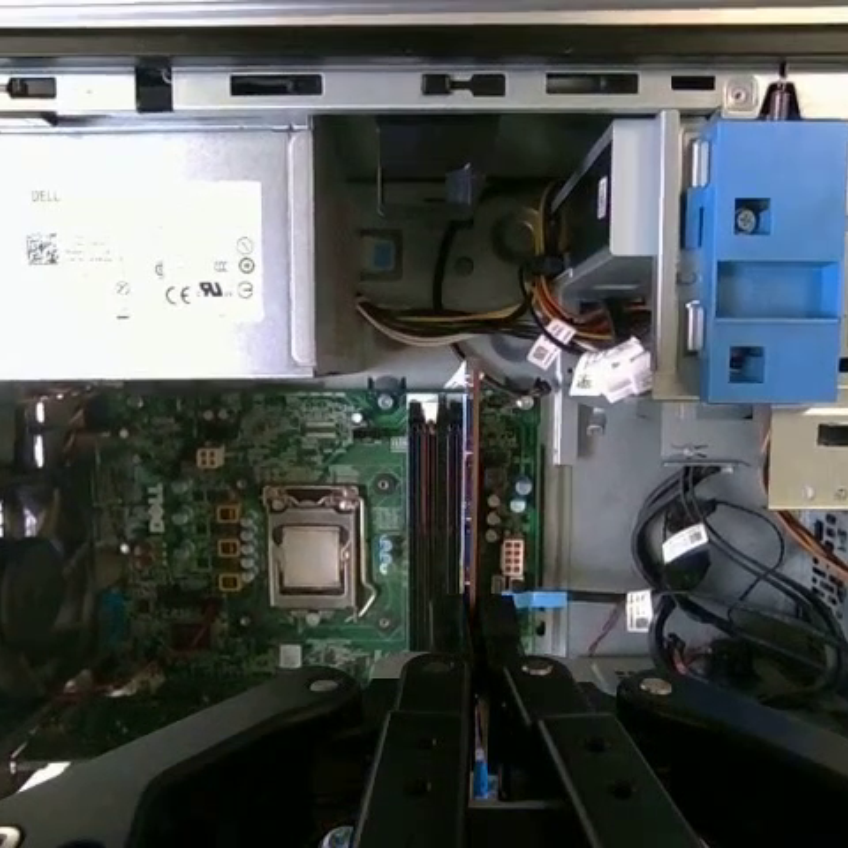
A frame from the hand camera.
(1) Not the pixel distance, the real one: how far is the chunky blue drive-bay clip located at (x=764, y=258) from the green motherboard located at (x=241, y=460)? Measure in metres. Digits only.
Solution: 0.263
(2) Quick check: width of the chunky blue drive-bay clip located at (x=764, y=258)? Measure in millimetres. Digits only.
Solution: 42
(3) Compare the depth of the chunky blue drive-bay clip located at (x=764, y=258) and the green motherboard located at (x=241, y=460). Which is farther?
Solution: green motherboard
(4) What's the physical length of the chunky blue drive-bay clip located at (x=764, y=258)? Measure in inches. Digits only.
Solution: 3.2
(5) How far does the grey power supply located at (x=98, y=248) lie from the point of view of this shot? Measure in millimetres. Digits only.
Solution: 217
